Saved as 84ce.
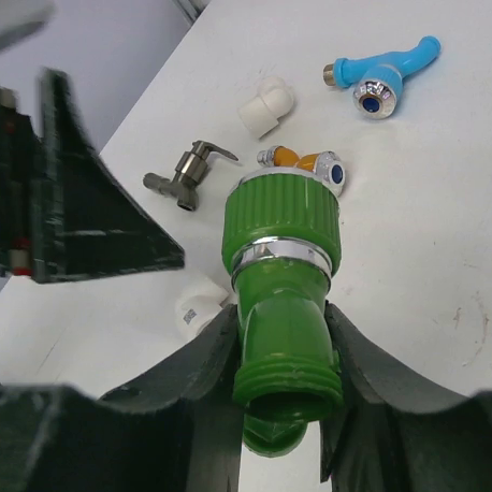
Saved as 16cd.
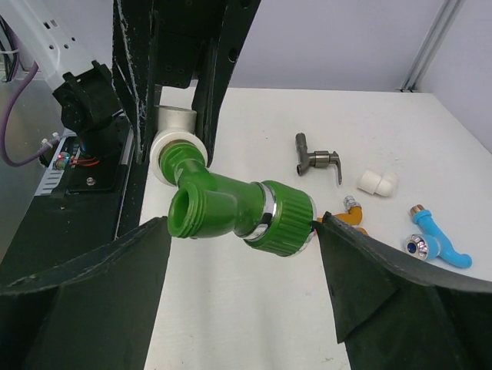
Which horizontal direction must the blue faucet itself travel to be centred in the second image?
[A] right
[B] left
B
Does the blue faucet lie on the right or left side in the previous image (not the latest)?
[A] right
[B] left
A
